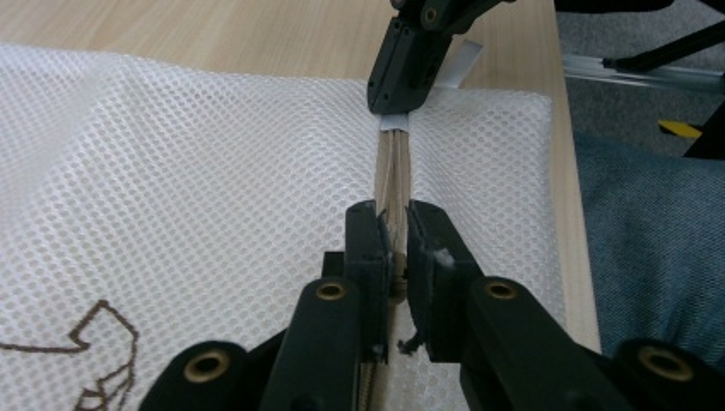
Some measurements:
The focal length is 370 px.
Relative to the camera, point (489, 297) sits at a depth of 0.066 m.
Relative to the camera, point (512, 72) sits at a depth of 0.199 m.
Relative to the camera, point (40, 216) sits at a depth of 0.151 m.
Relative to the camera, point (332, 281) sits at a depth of 0.073 m.
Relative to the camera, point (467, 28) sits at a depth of 0.147 m.
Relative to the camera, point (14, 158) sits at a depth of 0.166 m.
